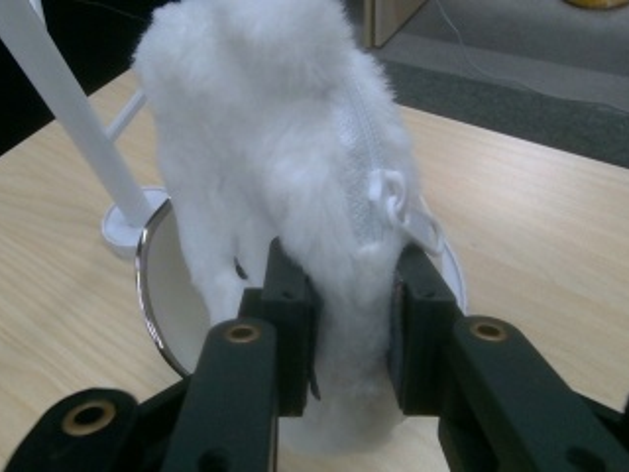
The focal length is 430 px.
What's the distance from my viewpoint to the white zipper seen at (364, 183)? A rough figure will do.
8 cm.
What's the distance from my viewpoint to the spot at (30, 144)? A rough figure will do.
40 cm.
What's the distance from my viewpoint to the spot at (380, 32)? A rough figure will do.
161 cm.
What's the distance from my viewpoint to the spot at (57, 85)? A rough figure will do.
22 cm.
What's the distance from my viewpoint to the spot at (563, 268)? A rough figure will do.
27 cm.
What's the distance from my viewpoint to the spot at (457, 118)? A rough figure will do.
136 cm.
